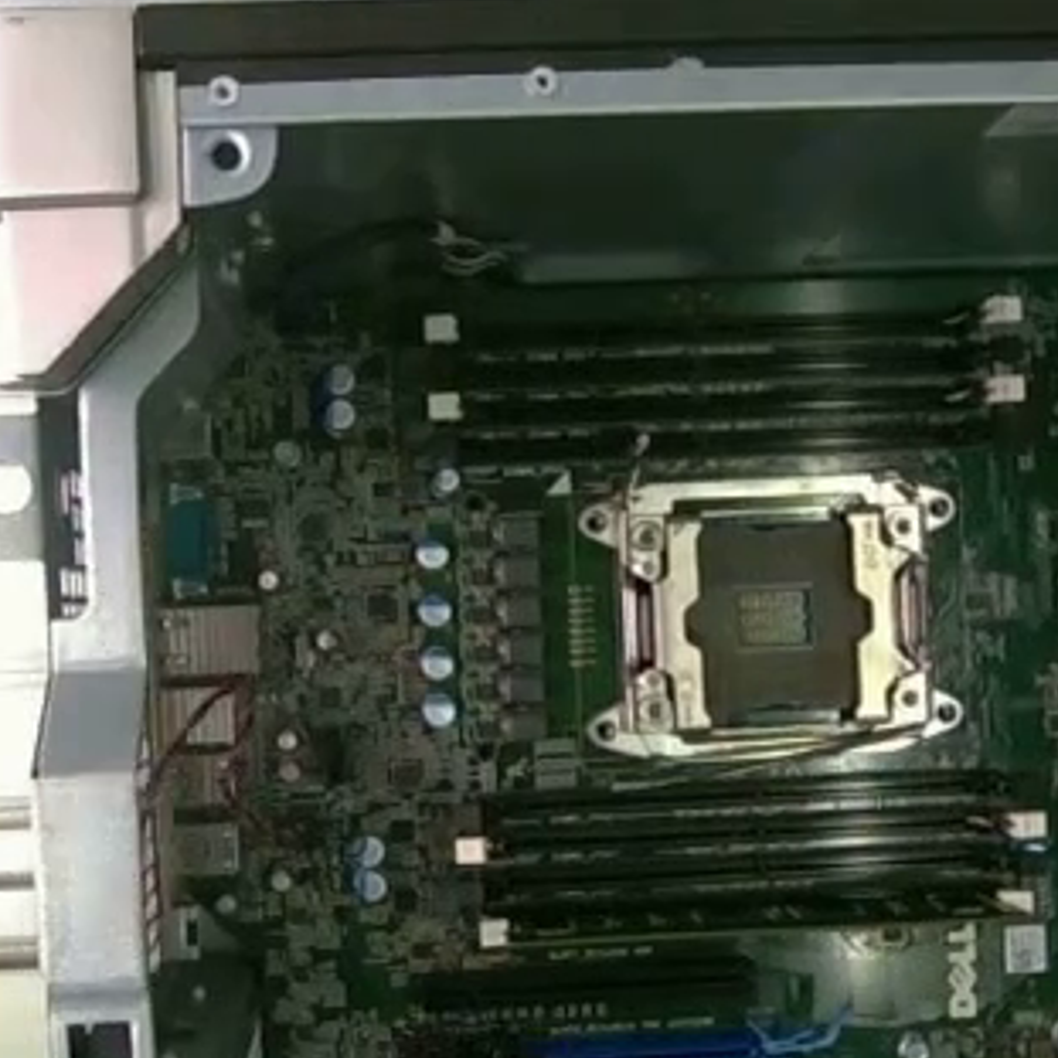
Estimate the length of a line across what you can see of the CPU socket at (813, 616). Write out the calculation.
True size ≈ 8.2 cm
Edge pixels: (624, 623), (926, 613)
Size in the image = √((926 − 624)² + (623 − 613)²) = 302 px
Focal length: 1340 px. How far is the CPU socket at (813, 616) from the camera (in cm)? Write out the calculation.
Distance from the camera = focal length × true size ÷ size in the image = 1340 × 8.2 ÷ 302 = 36.4 cm
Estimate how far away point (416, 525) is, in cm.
35.8
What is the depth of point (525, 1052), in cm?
36.2
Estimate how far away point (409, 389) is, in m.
0.354
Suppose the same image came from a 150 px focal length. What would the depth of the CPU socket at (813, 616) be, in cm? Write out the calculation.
Distance from the camera = focal length × true size ÷ size in the image = 150 × 8.2 ÷ 302 = 4.1 cm
